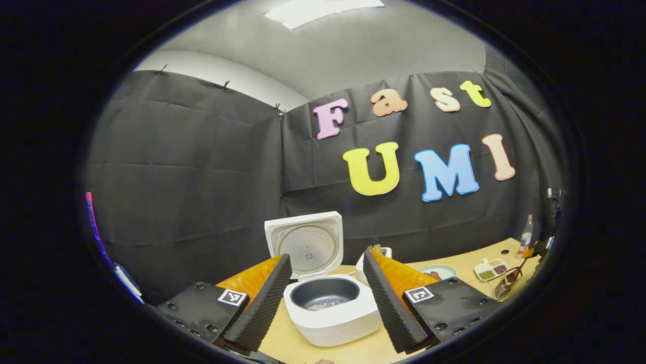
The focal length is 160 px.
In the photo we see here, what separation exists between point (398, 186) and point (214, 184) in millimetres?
1061

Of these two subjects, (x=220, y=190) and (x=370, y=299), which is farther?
(x=220, y=190)

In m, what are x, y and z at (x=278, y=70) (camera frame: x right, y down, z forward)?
(-0.865, -2.448, 2.225)

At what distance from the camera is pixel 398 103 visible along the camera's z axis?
0.862 metres

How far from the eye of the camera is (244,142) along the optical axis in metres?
1.020

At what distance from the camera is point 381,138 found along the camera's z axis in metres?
0.923

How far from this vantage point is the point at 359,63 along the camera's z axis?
2.027m

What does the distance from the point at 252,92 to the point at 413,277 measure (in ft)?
9.266

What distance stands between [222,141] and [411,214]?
4.120 ft

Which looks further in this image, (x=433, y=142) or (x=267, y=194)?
(x=267, y=194)

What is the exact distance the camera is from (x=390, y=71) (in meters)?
2.010

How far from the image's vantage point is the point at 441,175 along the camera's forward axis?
2.315 ft

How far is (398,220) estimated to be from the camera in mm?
822

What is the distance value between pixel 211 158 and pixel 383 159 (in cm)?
103.4

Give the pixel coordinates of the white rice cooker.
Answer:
(333,321)

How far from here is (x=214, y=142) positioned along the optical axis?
2.647 ft

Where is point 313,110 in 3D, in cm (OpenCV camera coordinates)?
(-9.3, -70.8, 124.4)

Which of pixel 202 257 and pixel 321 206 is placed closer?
pixel 202 257
